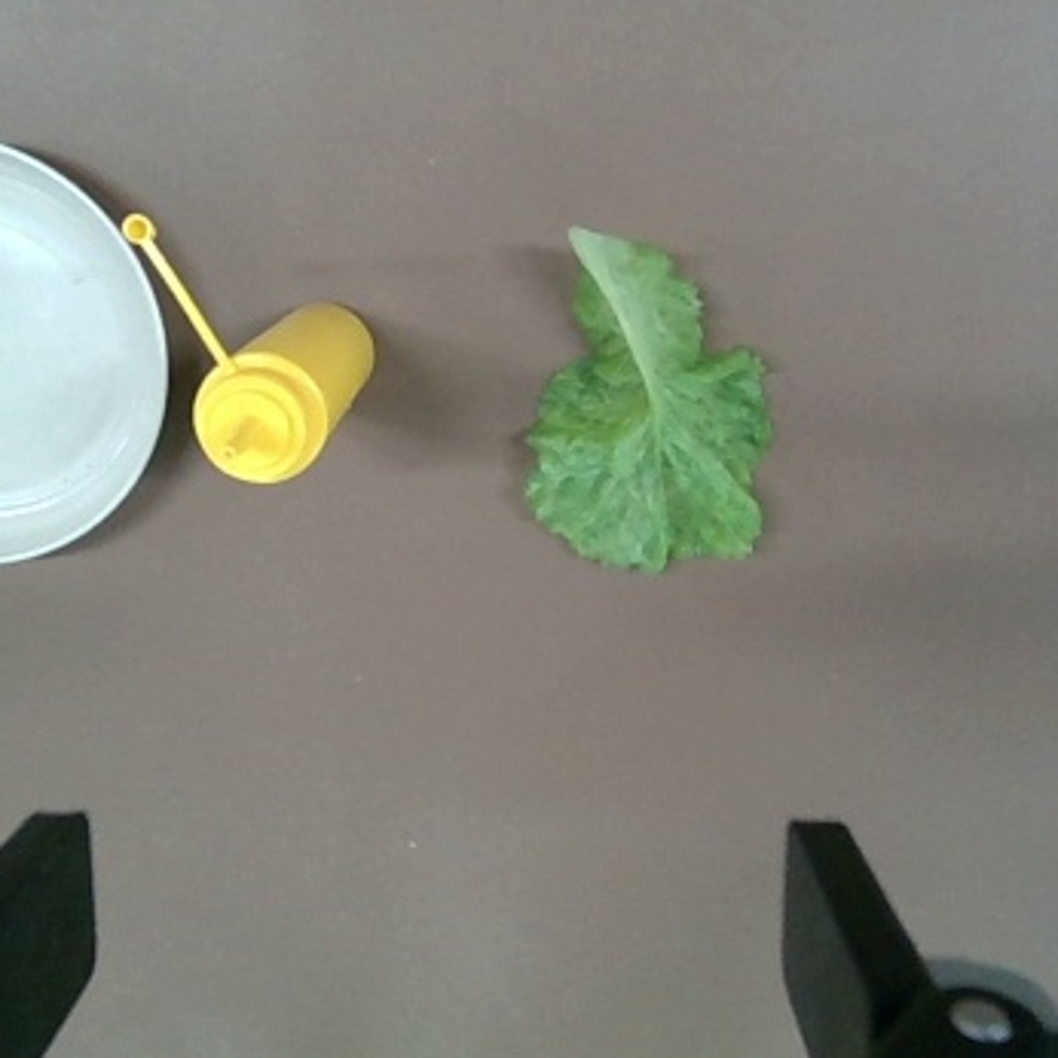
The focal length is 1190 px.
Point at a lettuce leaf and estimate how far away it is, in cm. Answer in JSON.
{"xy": [652, 429], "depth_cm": 53.8}
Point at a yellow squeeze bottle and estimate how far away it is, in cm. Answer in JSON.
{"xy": [270, 399], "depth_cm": 40.7}
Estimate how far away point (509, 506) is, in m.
0.57
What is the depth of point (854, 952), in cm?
11.7
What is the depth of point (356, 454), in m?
0.56
